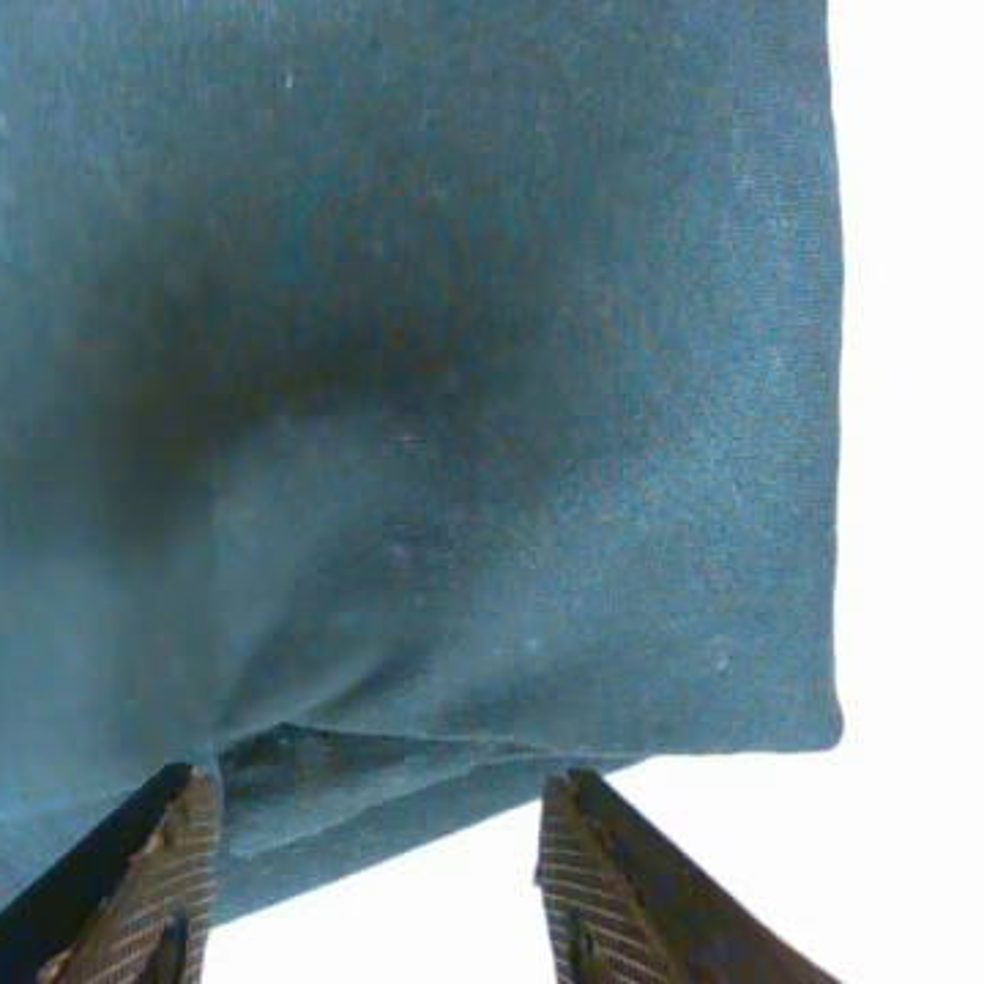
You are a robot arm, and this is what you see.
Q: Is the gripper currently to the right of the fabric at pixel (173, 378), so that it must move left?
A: yes
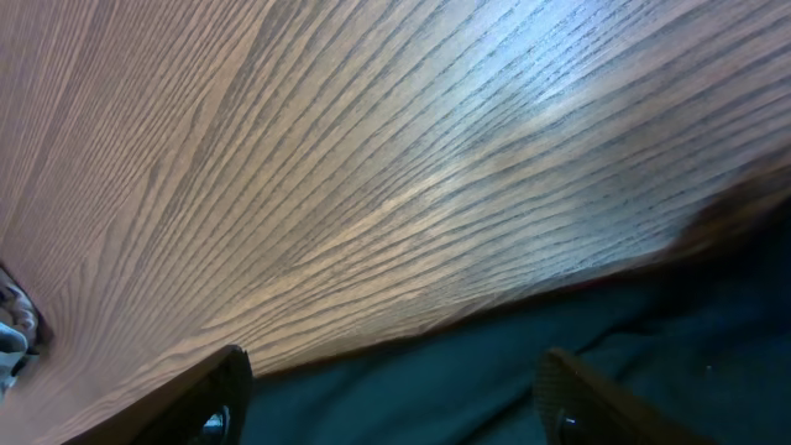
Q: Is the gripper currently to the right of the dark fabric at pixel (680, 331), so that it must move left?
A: no
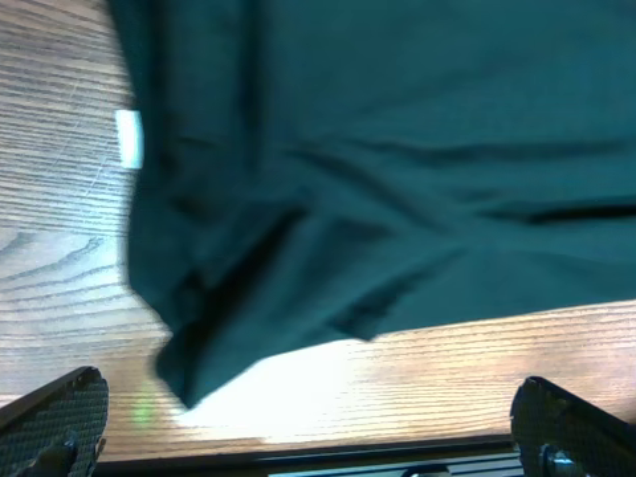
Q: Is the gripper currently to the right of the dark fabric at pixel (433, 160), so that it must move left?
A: no
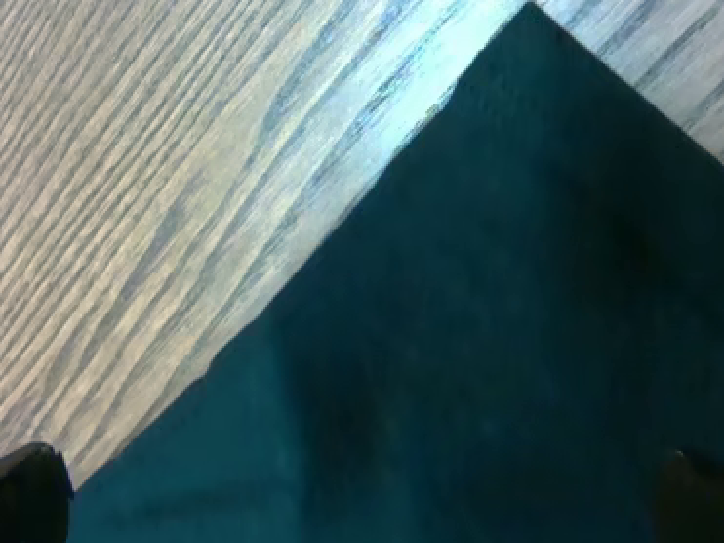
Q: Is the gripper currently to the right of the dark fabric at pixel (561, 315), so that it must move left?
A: no
